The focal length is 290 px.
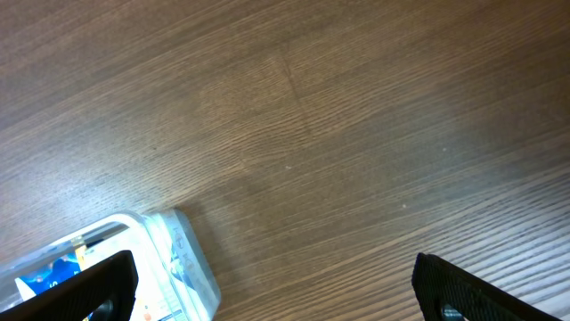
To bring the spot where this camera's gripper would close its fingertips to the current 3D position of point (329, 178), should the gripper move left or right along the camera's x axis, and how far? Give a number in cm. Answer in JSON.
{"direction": "right", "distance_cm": 4.7}

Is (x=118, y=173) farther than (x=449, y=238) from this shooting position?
Yes

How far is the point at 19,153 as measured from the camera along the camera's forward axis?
313mm

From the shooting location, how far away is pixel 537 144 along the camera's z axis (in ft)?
0.915

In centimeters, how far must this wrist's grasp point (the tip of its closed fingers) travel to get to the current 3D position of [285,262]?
20.9

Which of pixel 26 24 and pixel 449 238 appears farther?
pixel 26 24

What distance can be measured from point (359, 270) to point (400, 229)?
0.058m

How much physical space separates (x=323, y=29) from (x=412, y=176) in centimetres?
17.3

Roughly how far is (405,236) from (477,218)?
0.072m

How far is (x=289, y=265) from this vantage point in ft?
0.955

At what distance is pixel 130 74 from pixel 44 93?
0.099 meters

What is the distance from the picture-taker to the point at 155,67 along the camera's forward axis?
0.306 meters

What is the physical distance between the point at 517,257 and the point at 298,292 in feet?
0.706

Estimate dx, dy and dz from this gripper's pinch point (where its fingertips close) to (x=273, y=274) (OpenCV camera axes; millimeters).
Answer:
(-8, 81, 197)

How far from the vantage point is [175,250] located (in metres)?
0.260

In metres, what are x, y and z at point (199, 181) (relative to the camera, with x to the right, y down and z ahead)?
(-0.085, 0.023, 0.299)

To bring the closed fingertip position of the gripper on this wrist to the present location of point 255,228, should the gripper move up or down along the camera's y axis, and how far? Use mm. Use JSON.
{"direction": "down", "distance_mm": 36}

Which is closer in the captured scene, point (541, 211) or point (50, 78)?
point (541, 211)

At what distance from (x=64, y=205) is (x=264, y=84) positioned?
25.1 centimetres

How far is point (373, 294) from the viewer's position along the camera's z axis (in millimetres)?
285

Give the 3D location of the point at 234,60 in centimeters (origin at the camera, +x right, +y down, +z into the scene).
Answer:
(-5.0, -10.3, 30.1)

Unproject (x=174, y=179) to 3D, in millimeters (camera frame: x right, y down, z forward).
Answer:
(-113, 21, 301)

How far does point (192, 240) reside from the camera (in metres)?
0.291

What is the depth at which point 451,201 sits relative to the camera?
0.927 feet

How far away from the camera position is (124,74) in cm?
30.8
